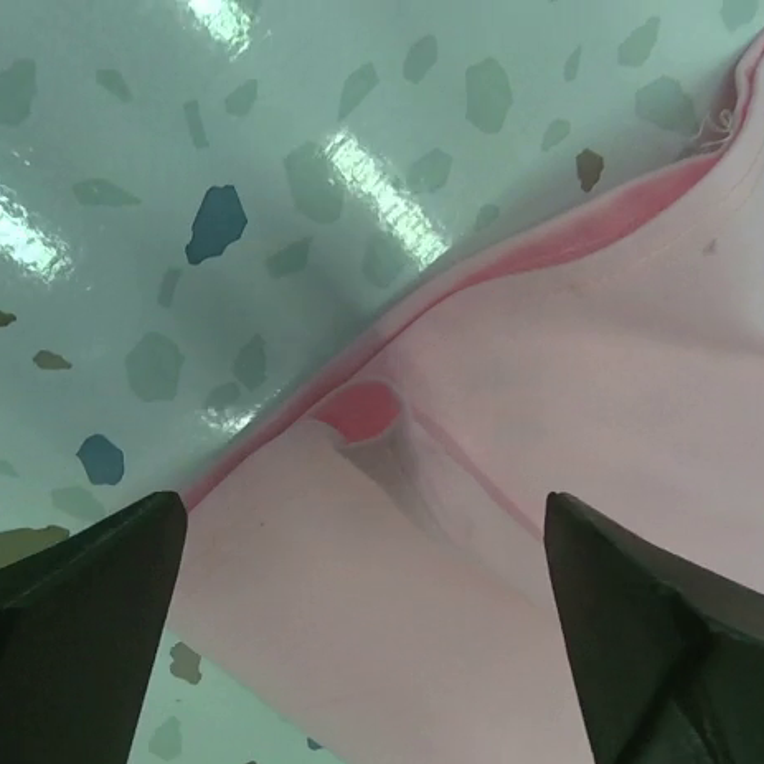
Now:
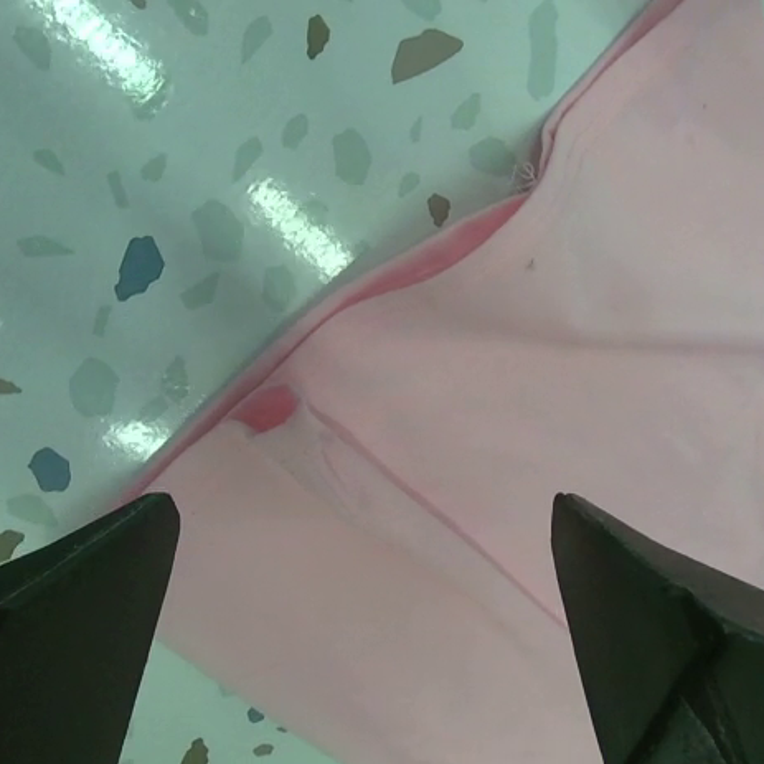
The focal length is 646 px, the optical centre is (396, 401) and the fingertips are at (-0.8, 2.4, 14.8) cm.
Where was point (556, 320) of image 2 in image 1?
[733, 320]
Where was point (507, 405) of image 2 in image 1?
[650, 418]
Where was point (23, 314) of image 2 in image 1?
[77, 274]
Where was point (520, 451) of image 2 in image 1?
[657, 474]
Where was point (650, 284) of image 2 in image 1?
out of view
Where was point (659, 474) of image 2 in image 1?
out of view
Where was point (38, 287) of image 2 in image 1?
[95, 243]
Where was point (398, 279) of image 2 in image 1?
[537, 256]
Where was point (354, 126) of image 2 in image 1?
[495, 55]
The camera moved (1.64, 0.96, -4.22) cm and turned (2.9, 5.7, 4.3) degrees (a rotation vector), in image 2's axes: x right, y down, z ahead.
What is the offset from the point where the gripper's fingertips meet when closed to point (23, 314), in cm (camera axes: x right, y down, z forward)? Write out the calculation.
In image 1: (77, 274)
Lens distortion: small
Without the rotation = (77, 274) rotated by (-2.9, -5.7, -4.3) degrees = (-12, 329)
Disparity in x = -12 − 23 = -35 px
Pixels from centre = -12 − 396 = -408 px
Depth = (focal length × move right − pixels from centre × move ahead) ÷ disparity = (646 × 1.64 − (-408) × (-4.22)) ÷ (-35) = (1059.44 − 1721.76) ÷ (-35) = -662.32 ÷ (-35) = 18.9 cm
Right of the camera ≈ -11.1 cm
Down from the camera ≈ -2.6 cm
From the fingertips = (right, down, depth) − fingertips = (-11.1, -2.6, 18.9) − (-0.8, 2.4, 14.8) = (-10.3, -5.0, 4.1) cm
Between the fingers? no
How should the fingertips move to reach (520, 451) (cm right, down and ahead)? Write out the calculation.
In image 1: (657, 474)
Lens distortion: small
Without the rotation = (657, 474) rotated by (-2.9, -5.7, -4.3) degrees = (592, 487)
Disparity in x = 592 − 520 = 72 px
Pixels from centre = 592 − 396 = 196 px
Depth = (focal length × move right − pixels from centre × move ahead) ÷ disparity = (646 × 1.64 − 196 × (-4.22)) ÷ 72 = (1059.44 − (-827.12)) ÷ 72 = 1886.56 ÷ 72 = 26.2 cm
Right of the camera = (x − centre x) × depth ÷ focal length = (520 − 396) × 26.2 ÷ 646 = 5.0 cm
Down from the camera = (y − centre y) × depth ÷ focal length = (451 − 401) × 26.2 ÷ 646 = 2.0 cm
From the fingertips = (right, down, depth) − fingertips = (5.0, 2.0, 26.2) − (-0.8, 2.4, 14.8) = (5.8, -0.4, 11.4) cm
Between the fingers? no
